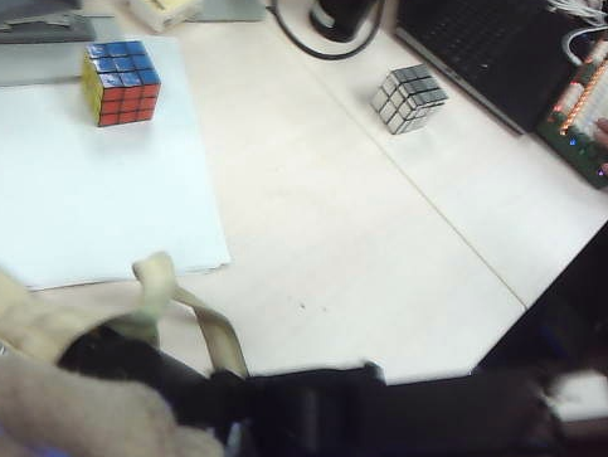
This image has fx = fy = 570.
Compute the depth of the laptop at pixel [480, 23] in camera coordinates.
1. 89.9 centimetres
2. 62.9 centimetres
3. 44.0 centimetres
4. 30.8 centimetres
1
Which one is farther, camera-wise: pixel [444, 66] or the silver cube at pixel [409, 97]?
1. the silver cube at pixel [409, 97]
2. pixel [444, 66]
2
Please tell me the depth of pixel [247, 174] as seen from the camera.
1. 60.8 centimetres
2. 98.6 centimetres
1
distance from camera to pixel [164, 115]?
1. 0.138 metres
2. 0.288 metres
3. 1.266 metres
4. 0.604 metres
4
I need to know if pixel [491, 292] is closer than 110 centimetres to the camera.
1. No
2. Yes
2
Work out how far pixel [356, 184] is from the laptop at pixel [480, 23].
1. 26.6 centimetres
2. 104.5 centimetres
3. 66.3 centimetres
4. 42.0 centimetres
4
